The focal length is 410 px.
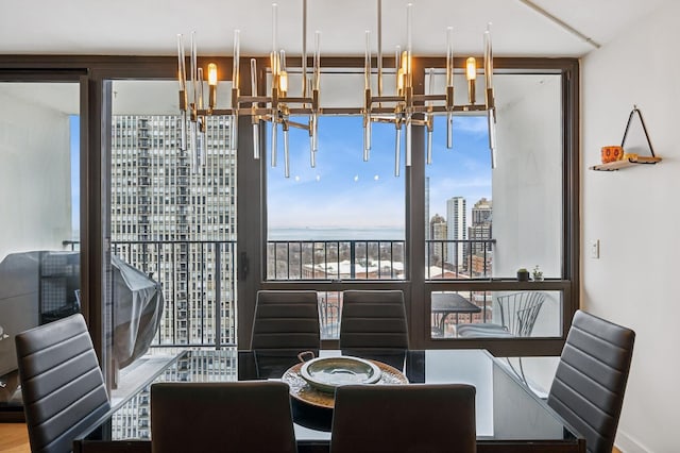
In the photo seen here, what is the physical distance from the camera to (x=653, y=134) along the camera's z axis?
235 cm

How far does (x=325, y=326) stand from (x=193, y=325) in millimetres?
1571

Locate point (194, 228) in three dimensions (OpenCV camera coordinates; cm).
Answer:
(-120, 1, 344)

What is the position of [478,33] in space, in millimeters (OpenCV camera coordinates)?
(896, -1247, 2682)

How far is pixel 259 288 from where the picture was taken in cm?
306

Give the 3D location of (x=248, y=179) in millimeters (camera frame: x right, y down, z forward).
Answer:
(-682, -351, 3078)

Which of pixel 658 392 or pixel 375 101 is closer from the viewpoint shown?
pixel 375 101

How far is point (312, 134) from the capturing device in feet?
5.75

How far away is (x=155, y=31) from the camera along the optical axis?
103 inches

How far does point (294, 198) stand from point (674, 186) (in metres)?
2.36

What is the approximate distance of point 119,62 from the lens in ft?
9.87

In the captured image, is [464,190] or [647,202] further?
[464,190]

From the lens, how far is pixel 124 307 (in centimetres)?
321

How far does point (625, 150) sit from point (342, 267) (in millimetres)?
2048

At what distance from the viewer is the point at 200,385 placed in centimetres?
105

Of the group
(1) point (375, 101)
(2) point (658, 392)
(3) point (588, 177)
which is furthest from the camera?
(3) point (588, 177)

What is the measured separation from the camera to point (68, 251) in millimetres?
3047

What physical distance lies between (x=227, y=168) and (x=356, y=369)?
6.47 feet

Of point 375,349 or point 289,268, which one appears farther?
point 289,268

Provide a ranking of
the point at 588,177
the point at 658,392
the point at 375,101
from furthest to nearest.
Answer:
the point at 588,177 > the point at 658,392 > the point at 375,101

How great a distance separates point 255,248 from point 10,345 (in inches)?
74.9

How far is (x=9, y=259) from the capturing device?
302 centimetres

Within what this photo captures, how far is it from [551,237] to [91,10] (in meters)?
3.43
